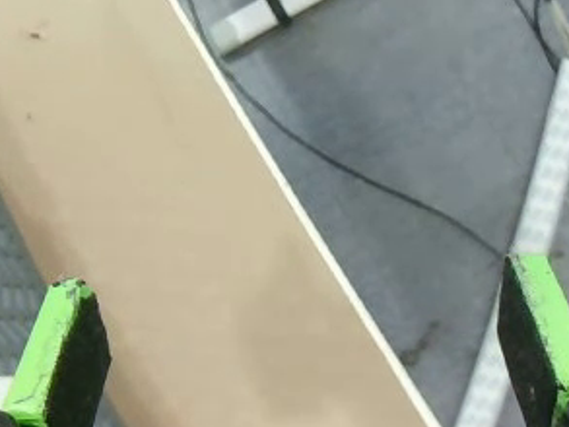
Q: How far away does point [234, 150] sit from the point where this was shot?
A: 32.6 cm
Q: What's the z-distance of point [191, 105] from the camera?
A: 33.2 cm
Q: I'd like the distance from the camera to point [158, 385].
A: 31.8 cm
